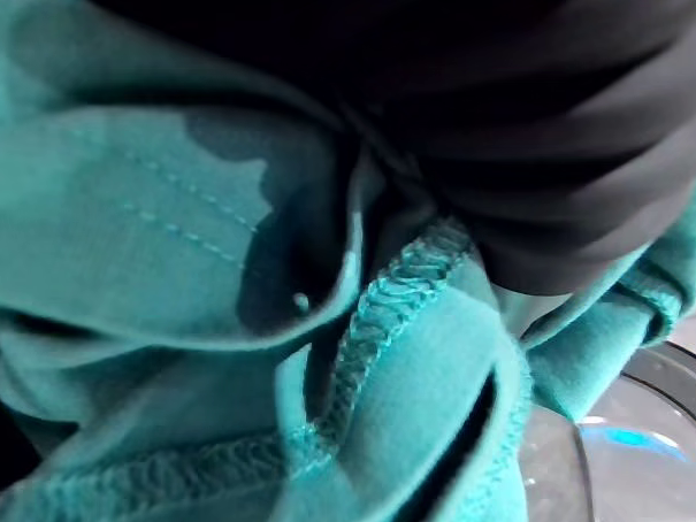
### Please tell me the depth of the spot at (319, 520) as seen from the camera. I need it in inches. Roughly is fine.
approximately 2 inches

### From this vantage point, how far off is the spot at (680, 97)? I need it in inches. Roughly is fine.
approximately 2 inches

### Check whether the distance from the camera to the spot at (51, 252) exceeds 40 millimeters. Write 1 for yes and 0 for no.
1

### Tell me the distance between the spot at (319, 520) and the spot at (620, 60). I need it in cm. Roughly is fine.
approximately 9 centimeters

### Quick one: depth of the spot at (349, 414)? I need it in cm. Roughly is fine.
approximately 6 centimeters

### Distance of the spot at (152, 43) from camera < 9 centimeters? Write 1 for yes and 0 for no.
1

